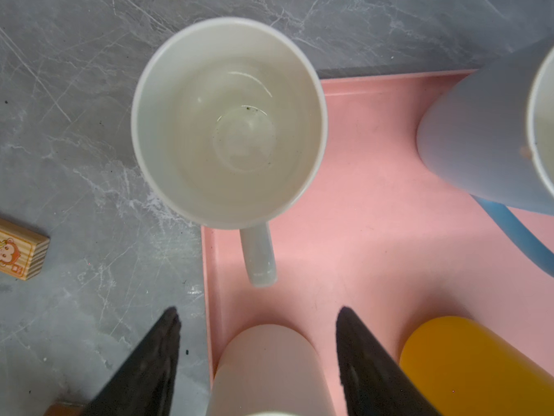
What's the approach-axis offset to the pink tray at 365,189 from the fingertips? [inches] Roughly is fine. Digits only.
5
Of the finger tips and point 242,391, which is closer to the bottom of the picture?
point 242,391
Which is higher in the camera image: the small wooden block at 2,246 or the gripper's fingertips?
the small wooden block at 2,246
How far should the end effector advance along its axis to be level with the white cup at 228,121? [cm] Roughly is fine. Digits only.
14
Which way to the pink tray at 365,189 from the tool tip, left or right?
right
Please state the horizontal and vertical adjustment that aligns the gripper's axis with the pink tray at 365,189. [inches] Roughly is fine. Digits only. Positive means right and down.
3, 1
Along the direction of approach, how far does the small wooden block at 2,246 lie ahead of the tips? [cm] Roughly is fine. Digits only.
10
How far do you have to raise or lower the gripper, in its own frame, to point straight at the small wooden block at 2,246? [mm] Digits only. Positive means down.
58
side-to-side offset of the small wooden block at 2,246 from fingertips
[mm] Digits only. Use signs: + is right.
-194
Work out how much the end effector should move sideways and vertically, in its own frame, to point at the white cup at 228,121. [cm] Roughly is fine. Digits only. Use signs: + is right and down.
-2, -2
